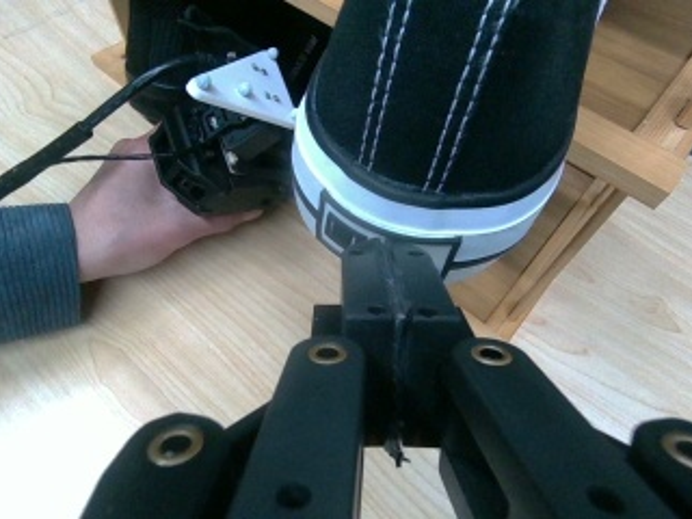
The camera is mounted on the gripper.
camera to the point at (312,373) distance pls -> about 7 cm
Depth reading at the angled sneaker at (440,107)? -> about 13 cm
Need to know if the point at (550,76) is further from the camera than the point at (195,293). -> no
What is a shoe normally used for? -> It is worn on the foot to protect it while walking.
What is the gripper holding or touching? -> A black and white shoe
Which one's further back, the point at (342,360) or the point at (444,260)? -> the point at (444,260)
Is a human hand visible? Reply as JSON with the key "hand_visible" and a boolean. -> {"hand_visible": true}
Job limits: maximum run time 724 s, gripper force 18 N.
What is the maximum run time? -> 724 s
